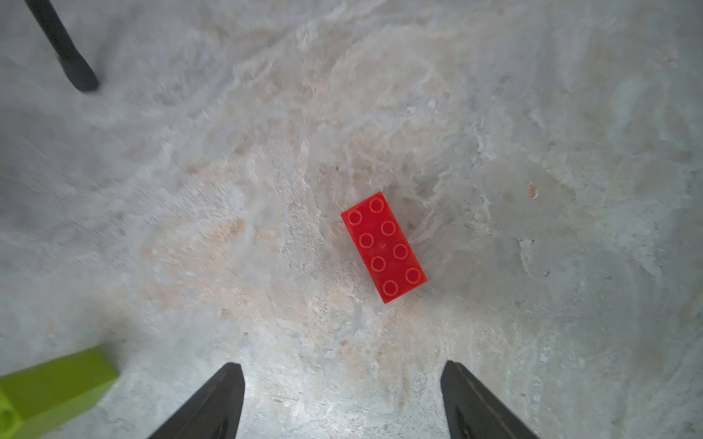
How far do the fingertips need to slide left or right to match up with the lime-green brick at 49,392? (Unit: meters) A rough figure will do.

About 0.20 meters left.

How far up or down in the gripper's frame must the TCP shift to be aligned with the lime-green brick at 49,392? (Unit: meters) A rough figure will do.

Move 0.08 meters down.

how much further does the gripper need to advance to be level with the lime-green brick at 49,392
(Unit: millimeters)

39 millimeters more.

